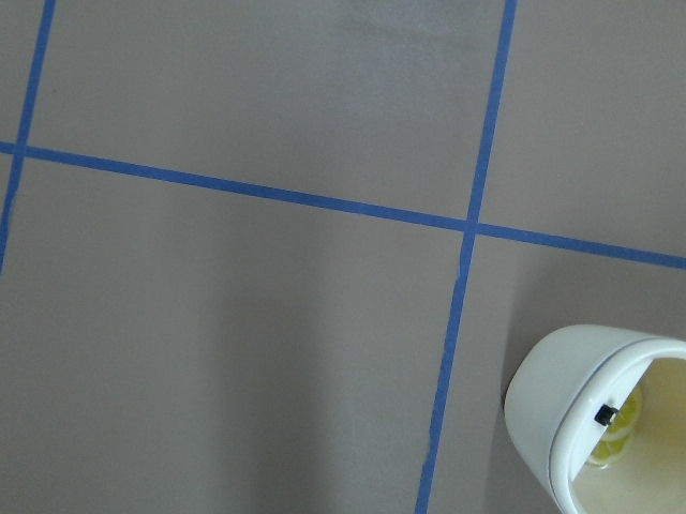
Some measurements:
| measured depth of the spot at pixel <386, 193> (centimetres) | 42.7 |
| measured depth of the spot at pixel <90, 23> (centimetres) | 43.7 |
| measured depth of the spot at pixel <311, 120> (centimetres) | 43.0 |
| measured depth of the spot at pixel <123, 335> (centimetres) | 43.2 |
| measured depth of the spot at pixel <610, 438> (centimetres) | 40.8 |
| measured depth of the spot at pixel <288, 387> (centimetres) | 42.7 |
